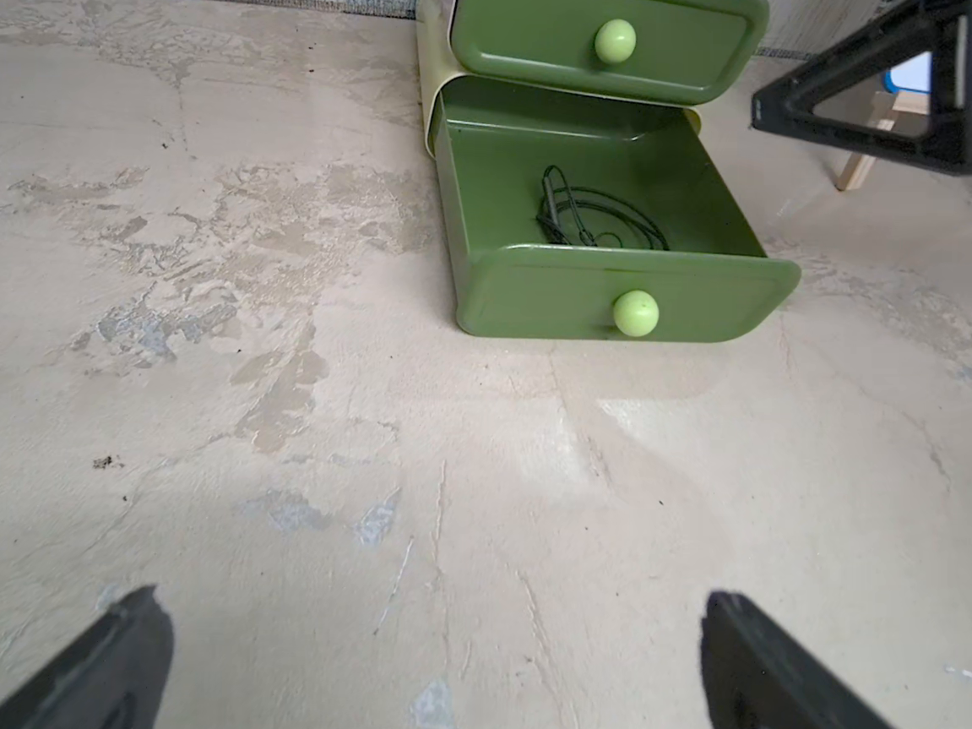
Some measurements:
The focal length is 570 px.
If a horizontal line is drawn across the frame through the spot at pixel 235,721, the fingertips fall above it.
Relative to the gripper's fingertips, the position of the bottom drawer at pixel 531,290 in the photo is higher.
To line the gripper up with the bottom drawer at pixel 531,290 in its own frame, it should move 1.9 in right and 1.7 in down.
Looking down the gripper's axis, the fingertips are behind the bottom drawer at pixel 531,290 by 8.2 in.
